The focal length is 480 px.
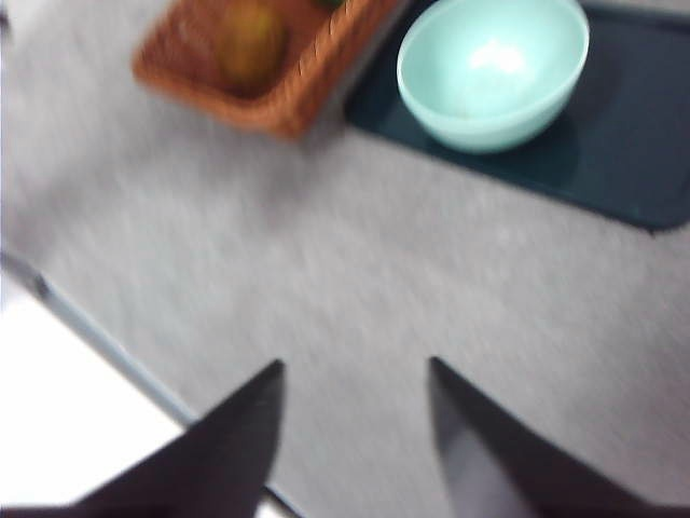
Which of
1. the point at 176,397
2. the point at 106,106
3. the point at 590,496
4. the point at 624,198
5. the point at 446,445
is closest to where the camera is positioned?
the point at 590,496

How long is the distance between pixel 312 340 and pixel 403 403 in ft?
0.256

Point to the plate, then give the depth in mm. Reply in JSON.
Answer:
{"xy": [631, 139], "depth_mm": 320}

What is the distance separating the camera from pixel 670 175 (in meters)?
0.302

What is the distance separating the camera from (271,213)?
0.399 meters

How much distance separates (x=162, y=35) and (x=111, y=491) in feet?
1.560

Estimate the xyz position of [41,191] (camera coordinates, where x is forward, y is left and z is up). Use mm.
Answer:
(511, 327, 69)

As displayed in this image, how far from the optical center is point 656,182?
0.303 meters

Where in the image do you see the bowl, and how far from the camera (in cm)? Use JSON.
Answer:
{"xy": [492, 68], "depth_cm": 37.0}

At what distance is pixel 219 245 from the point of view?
40.3 centimetres

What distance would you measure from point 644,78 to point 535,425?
24.7 centimetres

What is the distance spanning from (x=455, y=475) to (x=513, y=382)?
20.5 cm

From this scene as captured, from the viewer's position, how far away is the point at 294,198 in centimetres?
39.7

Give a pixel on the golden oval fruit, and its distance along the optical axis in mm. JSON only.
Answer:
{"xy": [250, 40], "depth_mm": 411}

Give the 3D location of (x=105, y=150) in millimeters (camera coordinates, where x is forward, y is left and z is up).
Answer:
(504, 256, 111)

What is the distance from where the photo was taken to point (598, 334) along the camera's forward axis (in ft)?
0.928

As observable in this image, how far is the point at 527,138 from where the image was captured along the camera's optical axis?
1.072 ft

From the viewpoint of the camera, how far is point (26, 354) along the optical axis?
0.425 m

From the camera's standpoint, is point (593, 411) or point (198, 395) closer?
point (593, 411)

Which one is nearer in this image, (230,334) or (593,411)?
(593,411)
